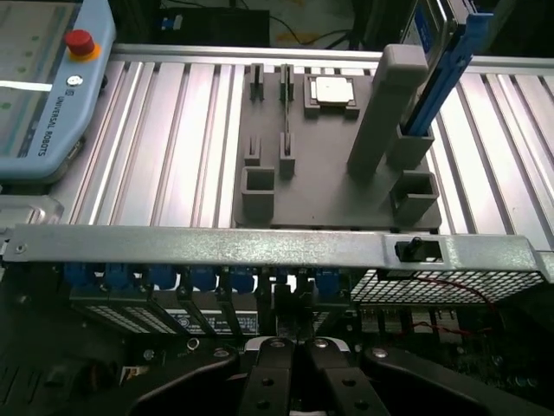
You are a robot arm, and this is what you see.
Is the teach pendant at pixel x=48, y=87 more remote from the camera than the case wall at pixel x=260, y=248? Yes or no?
yes

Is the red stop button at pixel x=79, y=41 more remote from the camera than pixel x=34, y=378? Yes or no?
yes

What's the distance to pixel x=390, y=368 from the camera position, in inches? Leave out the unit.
3.7

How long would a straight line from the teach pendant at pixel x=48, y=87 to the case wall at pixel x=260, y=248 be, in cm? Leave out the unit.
37.7

